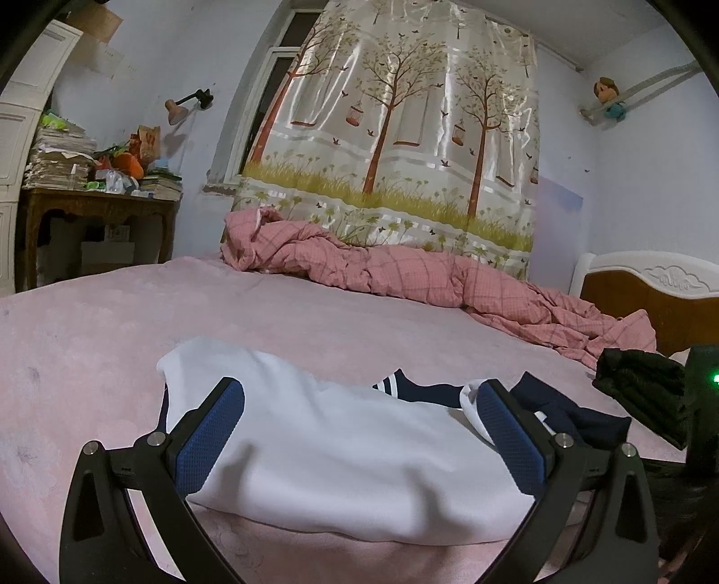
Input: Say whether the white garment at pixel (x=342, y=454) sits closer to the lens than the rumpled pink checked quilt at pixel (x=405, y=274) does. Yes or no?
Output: Yes
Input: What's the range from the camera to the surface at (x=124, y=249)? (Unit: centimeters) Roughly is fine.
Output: Roughly 105 cm.
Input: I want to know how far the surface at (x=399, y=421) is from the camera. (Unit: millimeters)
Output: I'd say 229 mm.
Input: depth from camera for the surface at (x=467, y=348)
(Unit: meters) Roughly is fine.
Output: Its depth is about 0.59 m.
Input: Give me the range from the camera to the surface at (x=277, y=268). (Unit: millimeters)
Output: It's 948 mm away.
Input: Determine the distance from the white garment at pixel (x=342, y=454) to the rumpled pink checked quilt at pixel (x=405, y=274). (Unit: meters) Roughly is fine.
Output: Looks like 0.83 m.
